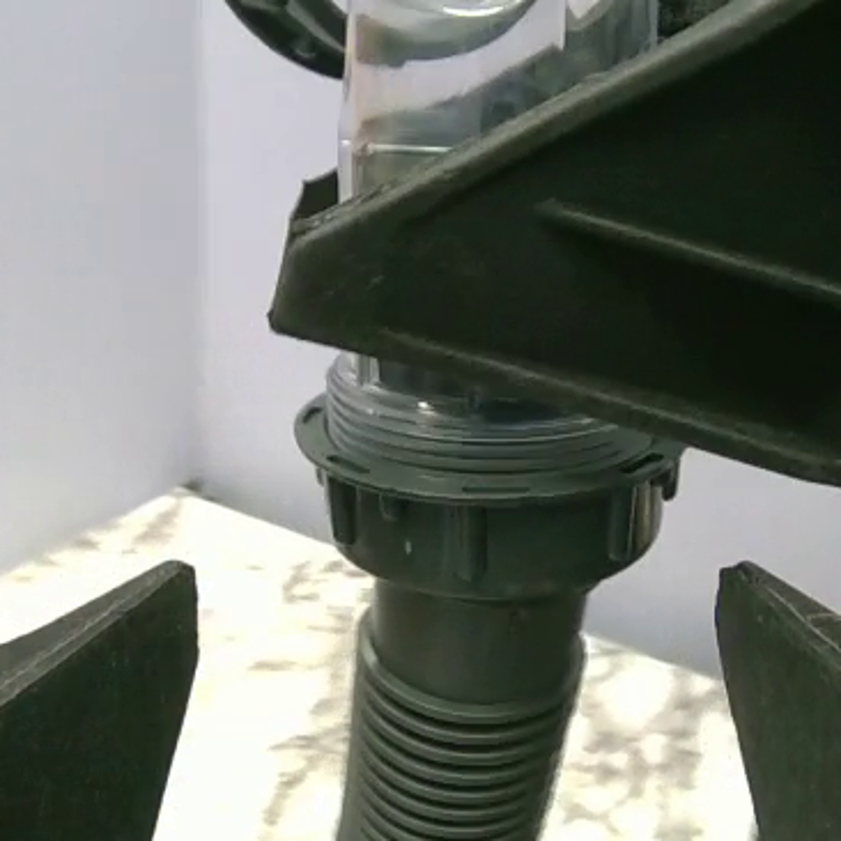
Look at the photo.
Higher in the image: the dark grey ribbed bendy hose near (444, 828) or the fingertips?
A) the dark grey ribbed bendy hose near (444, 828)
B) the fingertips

B) the fingertips

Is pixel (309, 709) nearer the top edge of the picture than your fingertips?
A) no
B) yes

A) no

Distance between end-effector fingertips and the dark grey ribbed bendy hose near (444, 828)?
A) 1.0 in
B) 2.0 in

B) 2.0 in

